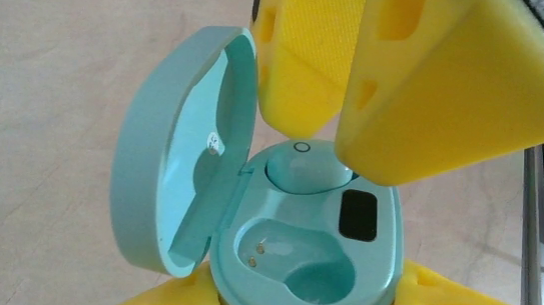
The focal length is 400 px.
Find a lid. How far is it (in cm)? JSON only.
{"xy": [188, 123], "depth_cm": 8.3}
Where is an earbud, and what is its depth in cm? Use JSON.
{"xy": [301, 167], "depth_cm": 9.2}
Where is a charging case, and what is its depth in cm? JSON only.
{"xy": [307, 265], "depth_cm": 8.0}
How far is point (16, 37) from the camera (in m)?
0.415
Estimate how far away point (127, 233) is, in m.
0.060
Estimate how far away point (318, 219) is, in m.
0.086
